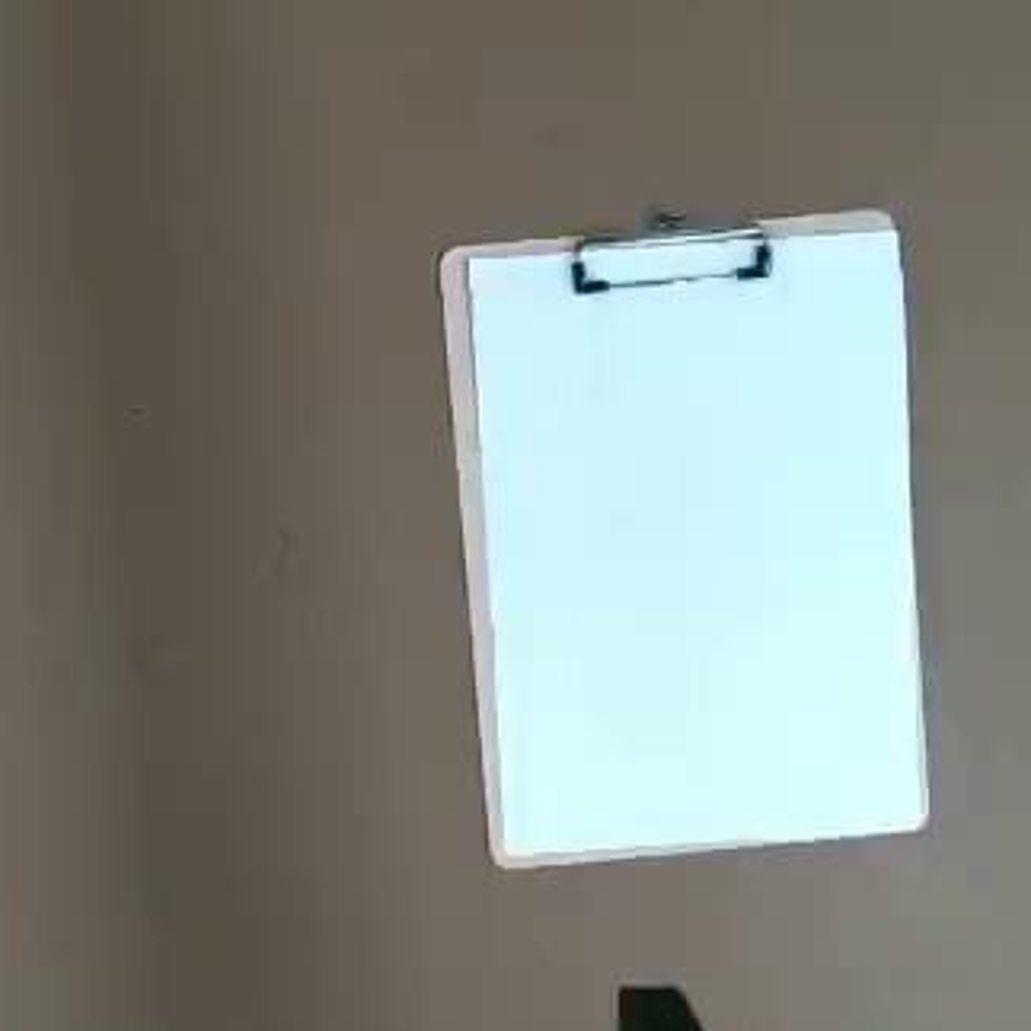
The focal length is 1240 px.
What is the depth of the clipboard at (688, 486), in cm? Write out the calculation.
Physical size ≈ 31.6 cm
Endpoints: (666, 218), (718, 848)
Size in pixels = √((718 − 666)² + (848 − 218)²) = 632 px
Distance from the camera = focal length × physical size ÷ size in pixels = 1240 × 31.6 ÷ 632 = 62.0 cm
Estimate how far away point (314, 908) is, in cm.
62.6
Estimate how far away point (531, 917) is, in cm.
62.7
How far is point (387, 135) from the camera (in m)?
0.603
